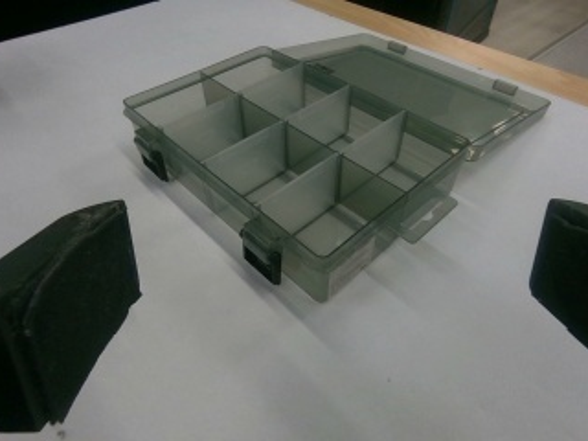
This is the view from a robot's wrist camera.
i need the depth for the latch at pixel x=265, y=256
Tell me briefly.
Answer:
The camera is separated from the latch at pixel x=265, y=256 by 0.200 m.
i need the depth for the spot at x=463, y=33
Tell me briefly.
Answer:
The camera is separated from the spot at x=463, y=33 by 1.708 m.
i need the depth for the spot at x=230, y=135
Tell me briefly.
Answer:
The camera is separated from the spot at x=230, y=135 by 0.294 m.
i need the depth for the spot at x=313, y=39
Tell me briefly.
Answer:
The camera is separated from the spot at x=313, y=39 by 0.439 m.
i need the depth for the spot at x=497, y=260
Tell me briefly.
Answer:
The camera is separated from the spot at x=497, y=260 by 0.226 m.
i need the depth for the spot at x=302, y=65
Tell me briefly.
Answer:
The camera is separated from the spot at x=302, y=65 by 0.308 m.
